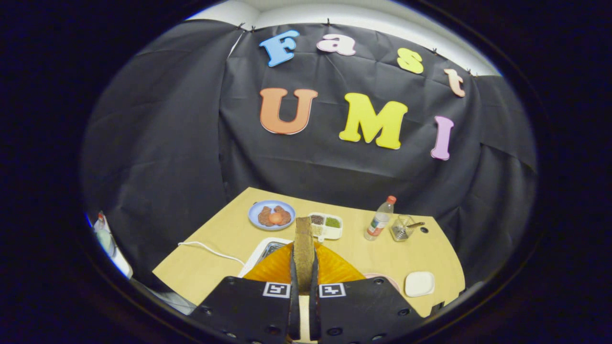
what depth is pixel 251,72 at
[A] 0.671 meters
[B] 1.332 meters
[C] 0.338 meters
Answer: A
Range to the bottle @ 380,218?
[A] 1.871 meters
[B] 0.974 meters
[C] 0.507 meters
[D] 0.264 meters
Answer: C
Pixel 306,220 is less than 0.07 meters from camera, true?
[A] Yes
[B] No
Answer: B
